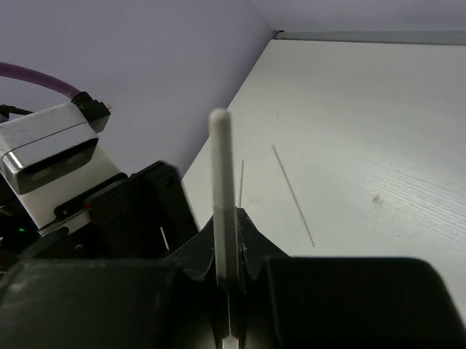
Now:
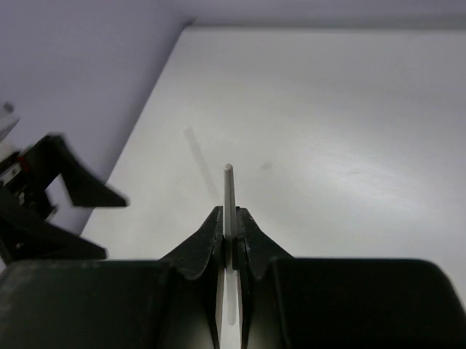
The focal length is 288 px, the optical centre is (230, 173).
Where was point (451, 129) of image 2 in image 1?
out of view
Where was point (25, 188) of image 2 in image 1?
moved
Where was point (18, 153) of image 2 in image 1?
moved
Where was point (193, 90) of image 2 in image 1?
[271, 112]
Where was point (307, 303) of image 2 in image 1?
on the gripper
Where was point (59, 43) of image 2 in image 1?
[143, 59]
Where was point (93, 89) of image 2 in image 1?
[167, 105]
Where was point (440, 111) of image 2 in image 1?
out of view
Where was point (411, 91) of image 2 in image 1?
out of view
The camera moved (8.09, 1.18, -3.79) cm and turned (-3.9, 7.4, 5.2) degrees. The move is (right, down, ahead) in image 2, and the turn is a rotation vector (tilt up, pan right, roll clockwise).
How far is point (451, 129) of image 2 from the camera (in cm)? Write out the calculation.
Match in image 1: out of view, so can't triangulate
Depth ≈ 33.0 cm
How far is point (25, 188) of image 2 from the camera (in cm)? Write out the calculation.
Match in image 1: it moved, so can't triangulate
Depth ≈ 28.4 cm
